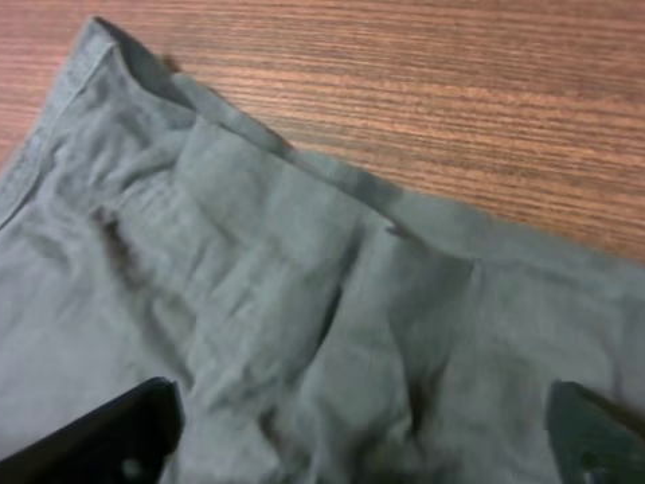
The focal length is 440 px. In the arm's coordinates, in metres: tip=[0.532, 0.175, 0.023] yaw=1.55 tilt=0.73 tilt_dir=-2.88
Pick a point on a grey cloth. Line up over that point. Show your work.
Grey cloth: pixel (363, 320)
Where the gripper would land: (391, 390)
Gap right in the image: about -0.008 m
Gap up in the image: about 0.020 m
Image right, in the arm's axes = (cos(yaw), sin(yaw)) = (cos(1.55), sin(1.55)) = (0.021, 1.000)
Image up, in the arm's axes = (-sin(yaw), cos(yaw)) = (-1.000, 0.021)
Move = gap right * image right + gap up * image up = -0.008 * (0.021, 1.000) + 0.020 * (-1.000, 0.021) = (-0.020, -0.008) m
Target = tip + move = (0.532, 0.175) + (-0.020, -0.008) = (0.512, 0.167) m
Distance to move = sqrt((-0.020)^2 + (-0.008)^2) = 0.022 m
Already lined up (within 0.02 m)? 0.022 >= 0.02, so no
